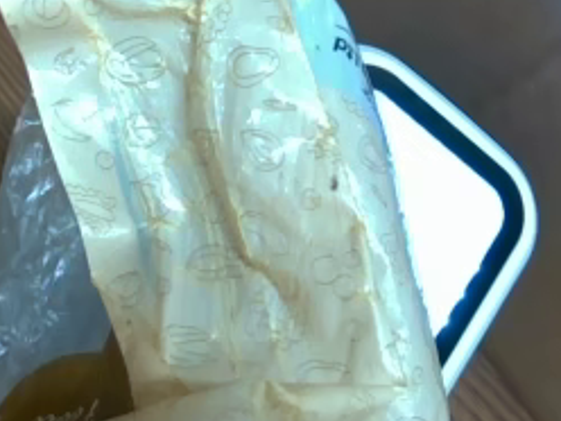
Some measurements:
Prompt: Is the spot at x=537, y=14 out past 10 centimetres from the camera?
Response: Yes.

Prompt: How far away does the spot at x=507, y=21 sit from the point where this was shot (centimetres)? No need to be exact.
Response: About 25 centimetres.

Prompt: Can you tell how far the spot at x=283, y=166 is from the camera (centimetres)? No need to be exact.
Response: About 12 centimetres.

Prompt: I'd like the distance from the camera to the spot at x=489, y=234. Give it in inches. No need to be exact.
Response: About 9 inches.

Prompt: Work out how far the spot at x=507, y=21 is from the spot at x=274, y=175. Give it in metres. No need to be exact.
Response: About 0.16 metres.

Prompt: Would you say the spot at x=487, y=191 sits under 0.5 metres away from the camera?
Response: Yes.

